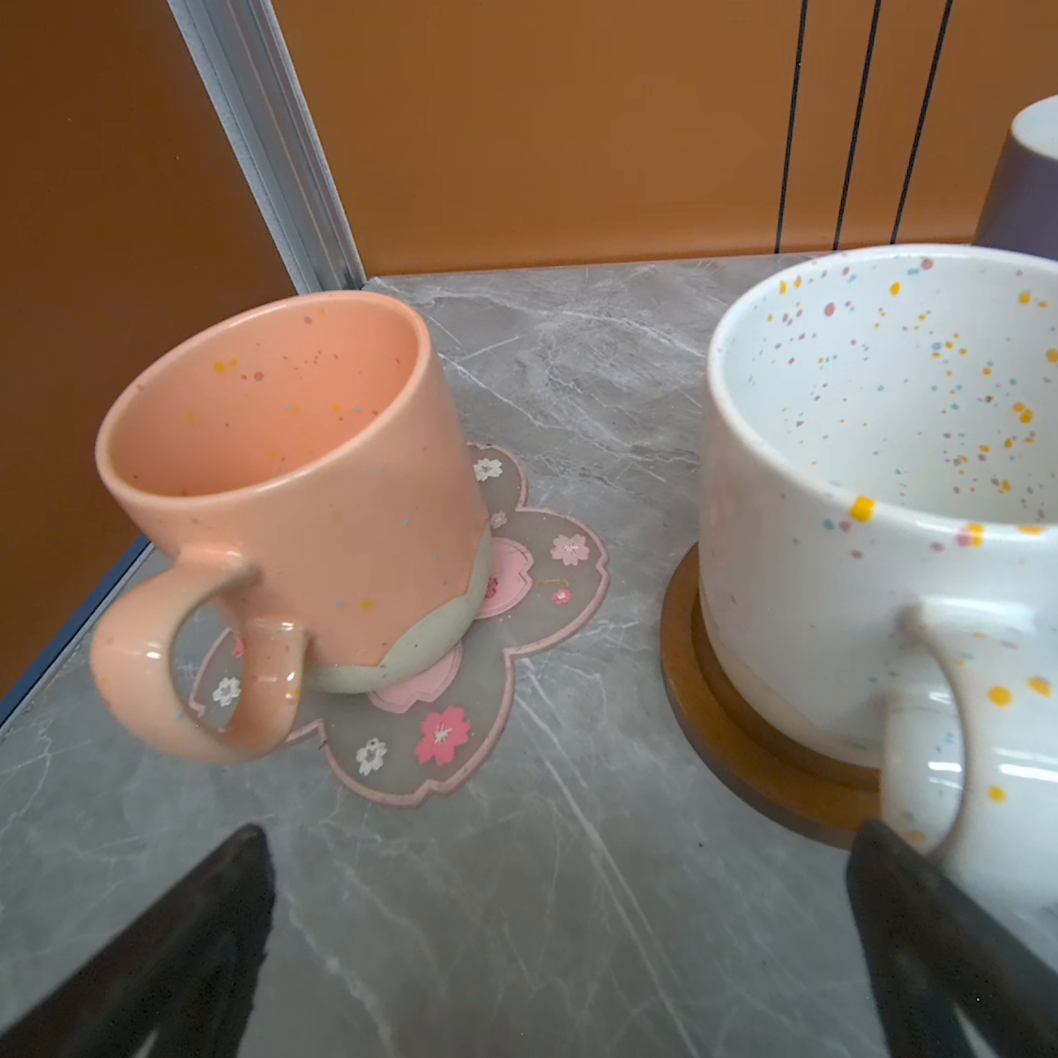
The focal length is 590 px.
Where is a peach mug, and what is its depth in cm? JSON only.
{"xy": [279, 450], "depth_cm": 21.0}
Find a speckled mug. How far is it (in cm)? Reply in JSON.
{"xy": [984, 431], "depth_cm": 15.5}
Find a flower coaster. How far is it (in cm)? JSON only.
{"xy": [408, 736], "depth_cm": 19.1}
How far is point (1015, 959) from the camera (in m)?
0.066
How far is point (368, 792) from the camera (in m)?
0.180
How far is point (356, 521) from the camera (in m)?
0.146
